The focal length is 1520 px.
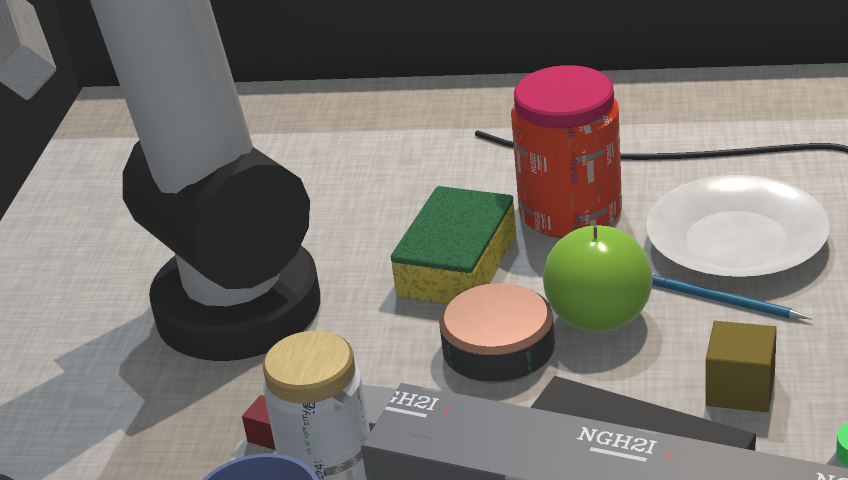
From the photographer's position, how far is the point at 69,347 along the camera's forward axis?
1212mm

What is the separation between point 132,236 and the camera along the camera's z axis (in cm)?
133.6

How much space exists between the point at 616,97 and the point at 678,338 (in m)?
0.37

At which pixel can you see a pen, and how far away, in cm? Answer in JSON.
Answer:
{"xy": [727, 298], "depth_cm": 116.7}

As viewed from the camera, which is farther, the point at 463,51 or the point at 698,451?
the point at 463,51

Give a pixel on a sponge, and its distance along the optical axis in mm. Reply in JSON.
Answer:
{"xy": [453, 244], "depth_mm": 1204}

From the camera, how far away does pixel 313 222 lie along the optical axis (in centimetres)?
132.5

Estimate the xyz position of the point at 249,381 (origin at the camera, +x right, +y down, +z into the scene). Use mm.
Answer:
(-132, 107, 1153)

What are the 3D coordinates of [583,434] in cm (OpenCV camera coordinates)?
(8.3, 10.1, 79.0)

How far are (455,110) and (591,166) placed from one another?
26.8 cm

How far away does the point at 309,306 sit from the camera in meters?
1.19

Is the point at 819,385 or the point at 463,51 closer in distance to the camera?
the point at 819,385

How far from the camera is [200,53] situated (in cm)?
105.9

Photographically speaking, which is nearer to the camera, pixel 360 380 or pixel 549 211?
pixel 360 380

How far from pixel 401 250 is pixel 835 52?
20.72 inches

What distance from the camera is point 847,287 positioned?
1173mm

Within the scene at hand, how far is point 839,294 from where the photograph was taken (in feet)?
3.83

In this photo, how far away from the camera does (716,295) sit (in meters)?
1.17

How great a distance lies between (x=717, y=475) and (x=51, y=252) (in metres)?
0.75
